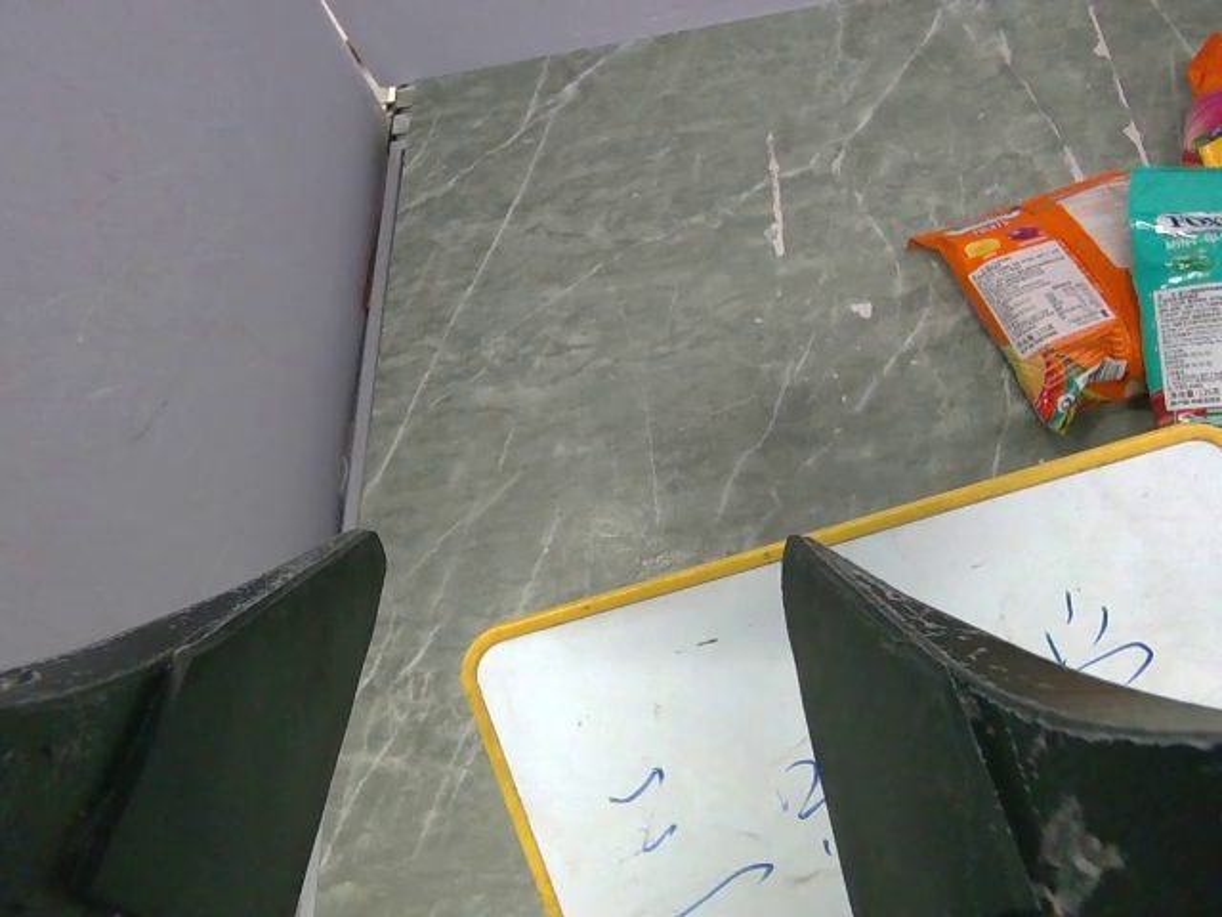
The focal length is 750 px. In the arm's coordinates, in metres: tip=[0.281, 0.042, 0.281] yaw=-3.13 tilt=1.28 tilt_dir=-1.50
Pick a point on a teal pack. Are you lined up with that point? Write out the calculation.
Teal pack: at (1173, 201)
Where the gripper would land if lowered vertically: (688, 666)
Error right in the picture ≈ 0.245 m
Error up in the picture ≈ 0.228 m
Picture right, in the arm's axes = (cos(yaw), sin(yaw)) = (cos(-3.13), sin(-3.13)) = (-1.000, -0.012)
Picture up, in the arm's axes = (-sin(yaw), cos(yaw)) = (0.012, -1.000)
Move = error right * picture right + error up * picture up = 0.245 * (-1.000, -0.012) + 0.228 * (0.012, -1.000) = (-0.242, -0.231) m
Target = tip + move = (0.281, 0.042) + (-0.242, -0.231) = (0.039, -0.189) m
Length of the move = sqrt((-0.242)^2 + (-0.231)^2) = 0.335 m
Lined up (within 0.02 m)? 0.335 >= 0.02, so no
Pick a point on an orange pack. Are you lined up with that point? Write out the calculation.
Orange pack: at (1041, 266)
Where the gripper would land if lowered vertically: (688, 666)
Error right in the picture ≈ 0.190 m
Error up in the picture ≈ 0.217 m
Picture right, in the arm's axes = (cos(yaw), sin(yaw)) = (cos(-3.13), sin(-3.13)) = (-1.000, -0.012)
Picture up, in the arm's axes = (-sin(yaw), cos(yaw)) = (0.012, -1.000)
Move = error right * picture right + error up * picture up = 0.190 * (-1.000, -0.012) + 0.217 * (0.012, -1.000) = (-0.187, -0.219) m
Target = tip + move = (0.281, 0.042) + (-0.187, -0.219) = (0.094, -0.177) m
Length of the move = sqrt((-0.187)^2 + (-0.219)^2) = 0.288 m
Lined up (within 0.02 m)? 0.288 >= 0.02, so no
